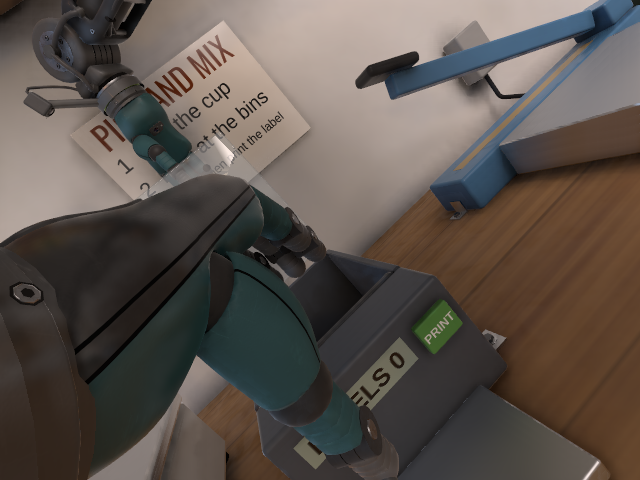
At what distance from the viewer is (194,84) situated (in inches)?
22.27

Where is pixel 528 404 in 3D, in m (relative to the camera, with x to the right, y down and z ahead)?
(0.126, 0.100, 0.214)

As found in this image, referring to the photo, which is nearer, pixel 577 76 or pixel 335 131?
pixel 577 76

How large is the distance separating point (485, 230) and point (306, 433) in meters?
0.364

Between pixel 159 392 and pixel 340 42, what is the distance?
68.3 centimetres

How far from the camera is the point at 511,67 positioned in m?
0.721

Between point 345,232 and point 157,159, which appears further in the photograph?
point 345,232

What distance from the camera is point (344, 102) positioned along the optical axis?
24.99 inches

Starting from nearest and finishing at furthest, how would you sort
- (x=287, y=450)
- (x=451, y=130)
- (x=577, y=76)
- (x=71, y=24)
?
1. (x=287, y=450)
2. (x=71, y=24)
3. (x=577, y=76)
4. (x=451, y=130)

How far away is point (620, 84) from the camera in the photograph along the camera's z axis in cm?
34.9

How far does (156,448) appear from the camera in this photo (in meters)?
0.281

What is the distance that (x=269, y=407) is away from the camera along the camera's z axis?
0.101 meters

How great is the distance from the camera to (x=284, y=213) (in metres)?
0.168

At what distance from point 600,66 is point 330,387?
0.523m

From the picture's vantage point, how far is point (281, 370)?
0.310 ft

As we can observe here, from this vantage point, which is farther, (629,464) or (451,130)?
(451,130)

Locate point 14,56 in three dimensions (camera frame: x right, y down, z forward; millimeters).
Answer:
(-441, -265, 508)

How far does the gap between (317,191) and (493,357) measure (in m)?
0.442

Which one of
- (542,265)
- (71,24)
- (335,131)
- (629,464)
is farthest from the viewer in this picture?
(335,131)

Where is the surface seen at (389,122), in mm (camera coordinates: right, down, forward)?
(130, -219, 658)

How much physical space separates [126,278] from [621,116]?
16.26 inches

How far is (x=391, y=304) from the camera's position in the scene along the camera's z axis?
0.760 feet

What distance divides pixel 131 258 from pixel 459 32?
2.549 feet
